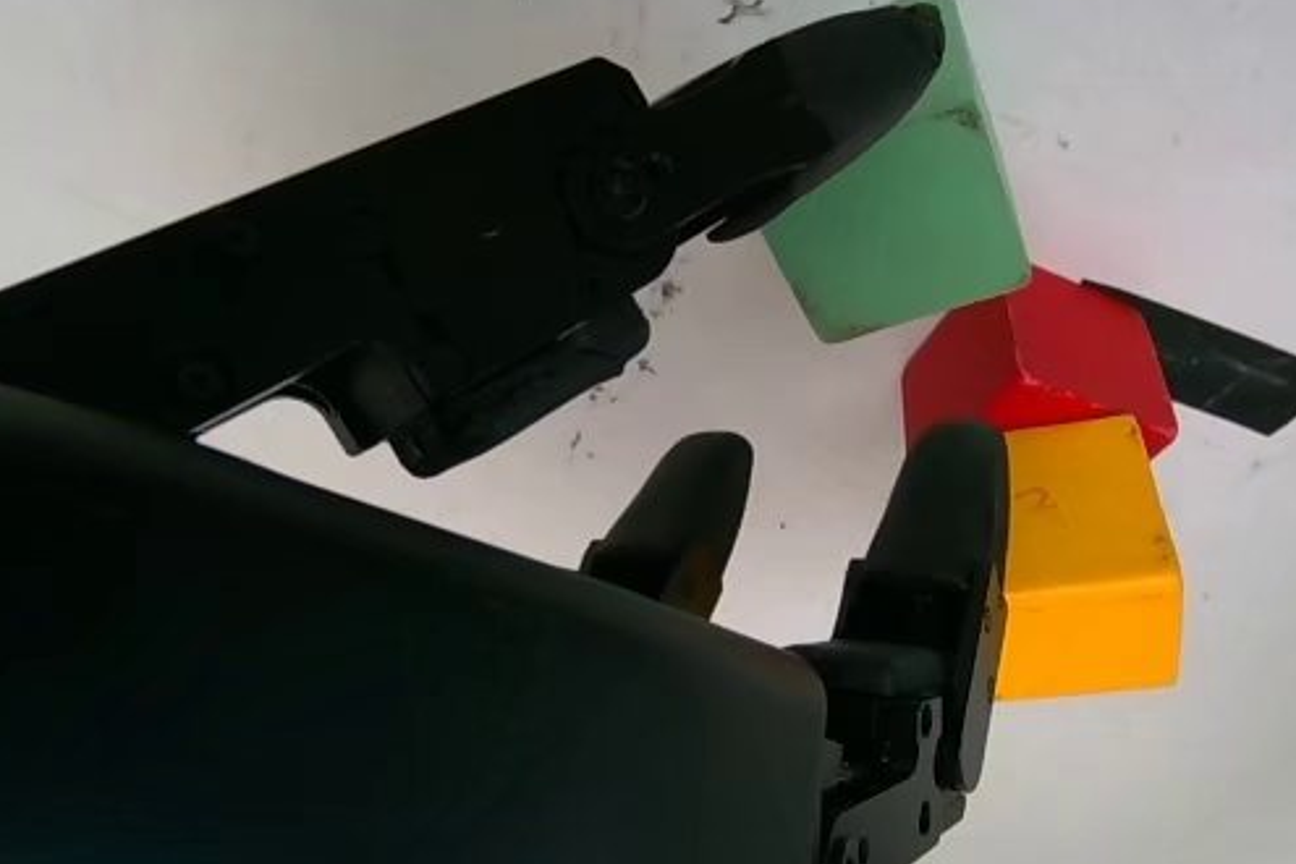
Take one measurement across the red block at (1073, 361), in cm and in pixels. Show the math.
Real span ≈ 6.5 cm
Endpoints: (913, 352), (1162, 366)
Apparent span = √((1162 − 913)² + (366 − 352)²) = 249 px
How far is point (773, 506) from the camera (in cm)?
34.6
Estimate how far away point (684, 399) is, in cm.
31.1
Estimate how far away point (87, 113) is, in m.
0.249
